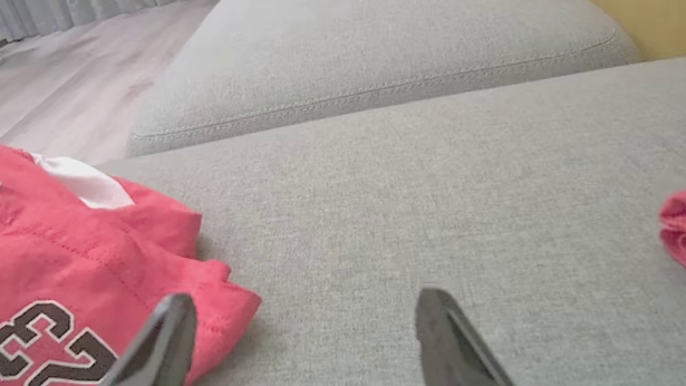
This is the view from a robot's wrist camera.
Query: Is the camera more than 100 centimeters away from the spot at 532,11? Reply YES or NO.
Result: NO.
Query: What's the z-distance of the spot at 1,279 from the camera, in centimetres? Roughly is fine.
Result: About 18 centimeters.
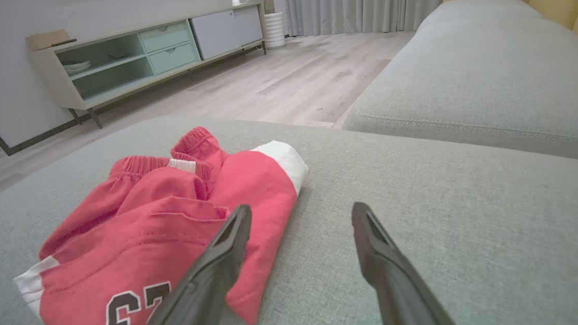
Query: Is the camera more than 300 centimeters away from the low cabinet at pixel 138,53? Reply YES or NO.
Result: NO.
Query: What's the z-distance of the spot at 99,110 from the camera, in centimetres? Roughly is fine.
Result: About 207 centimeters.
